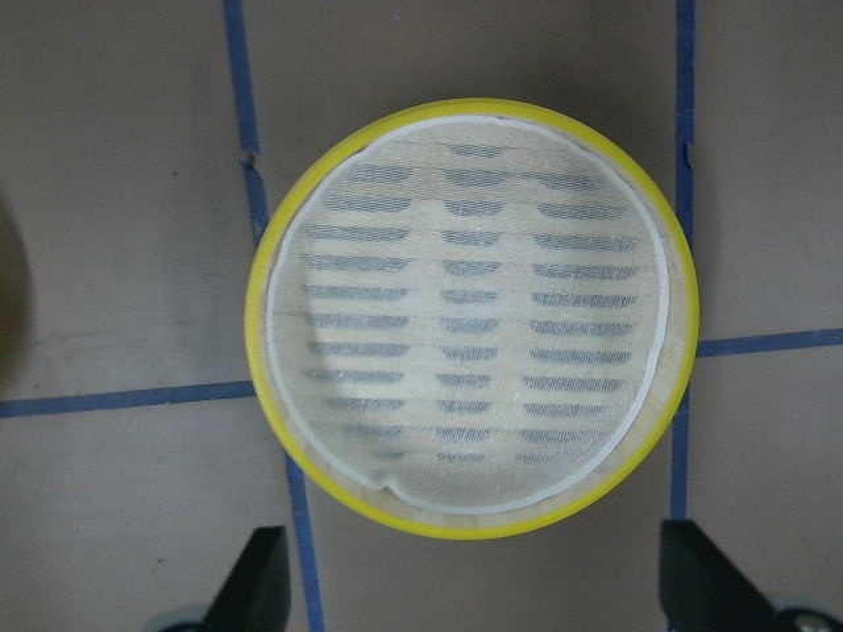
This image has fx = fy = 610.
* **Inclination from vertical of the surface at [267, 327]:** 32 degrees
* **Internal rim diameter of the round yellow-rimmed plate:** 0.214 metres
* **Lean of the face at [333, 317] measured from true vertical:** 87 degrees
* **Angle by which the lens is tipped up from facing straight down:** 13 degrees
